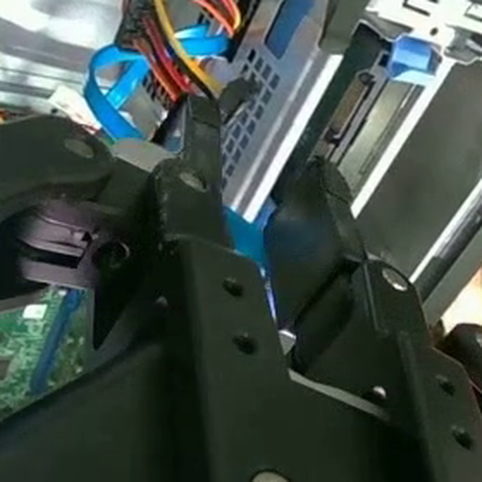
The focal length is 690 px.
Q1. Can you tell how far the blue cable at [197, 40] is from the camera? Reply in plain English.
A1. 24.9 cm.

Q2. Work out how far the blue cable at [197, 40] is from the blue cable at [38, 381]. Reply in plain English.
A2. 29.8 cm

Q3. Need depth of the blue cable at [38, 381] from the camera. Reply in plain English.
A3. Estimated at 46.0 cm.

